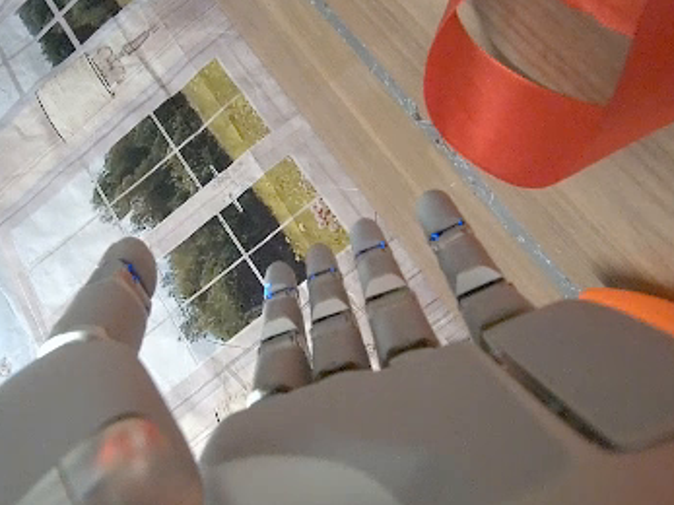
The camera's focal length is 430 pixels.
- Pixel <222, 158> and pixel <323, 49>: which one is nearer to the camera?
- Pixel <323, 49>
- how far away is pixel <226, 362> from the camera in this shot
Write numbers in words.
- Fifty-five centimetres
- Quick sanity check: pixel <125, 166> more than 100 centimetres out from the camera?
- No
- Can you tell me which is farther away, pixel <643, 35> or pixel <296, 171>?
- Pixel <296, 171>
